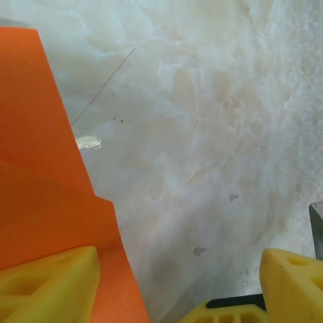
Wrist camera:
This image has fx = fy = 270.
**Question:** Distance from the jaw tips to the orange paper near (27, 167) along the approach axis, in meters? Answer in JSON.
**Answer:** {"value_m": 0.005}

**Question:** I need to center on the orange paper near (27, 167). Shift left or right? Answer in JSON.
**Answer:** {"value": "left"}

